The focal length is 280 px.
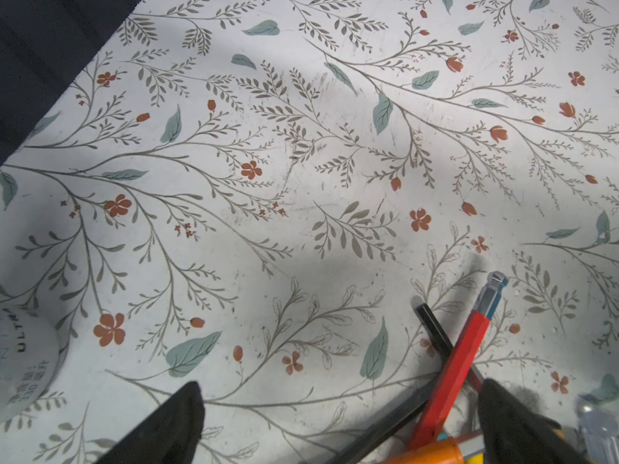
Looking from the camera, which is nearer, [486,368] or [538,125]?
[486,368]

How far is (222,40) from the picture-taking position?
0.255m

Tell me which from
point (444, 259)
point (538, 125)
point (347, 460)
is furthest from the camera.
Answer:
point (538, 125)

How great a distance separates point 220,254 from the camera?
0.193m

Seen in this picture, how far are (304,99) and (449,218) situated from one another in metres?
0.145

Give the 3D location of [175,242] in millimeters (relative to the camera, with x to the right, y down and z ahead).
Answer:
(-87, 7, 197)

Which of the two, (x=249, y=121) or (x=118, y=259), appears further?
(x=249, y=121)

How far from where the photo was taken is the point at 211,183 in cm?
21.0

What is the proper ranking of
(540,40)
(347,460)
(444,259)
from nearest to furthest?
(347,460), (444,259), (540,40)

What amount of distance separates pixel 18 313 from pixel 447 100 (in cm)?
31.4

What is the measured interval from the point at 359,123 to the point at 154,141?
0.512 ft

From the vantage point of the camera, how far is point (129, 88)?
239 mm

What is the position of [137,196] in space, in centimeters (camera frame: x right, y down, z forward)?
(-11.7, -2.3, 20.9)

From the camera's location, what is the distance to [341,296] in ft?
0.594

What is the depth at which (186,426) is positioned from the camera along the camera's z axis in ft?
0.292

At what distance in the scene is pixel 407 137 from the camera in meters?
0.220

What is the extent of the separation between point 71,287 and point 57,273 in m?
0.013

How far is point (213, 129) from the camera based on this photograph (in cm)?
22.5

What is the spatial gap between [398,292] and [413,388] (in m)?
0.055

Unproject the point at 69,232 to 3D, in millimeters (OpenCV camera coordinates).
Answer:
(-155, 0, 201)

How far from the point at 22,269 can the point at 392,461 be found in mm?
241

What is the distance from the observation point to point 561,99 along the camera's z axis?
0.229 metres

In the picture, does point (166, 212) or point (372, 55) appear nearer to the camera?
point (166, 212)
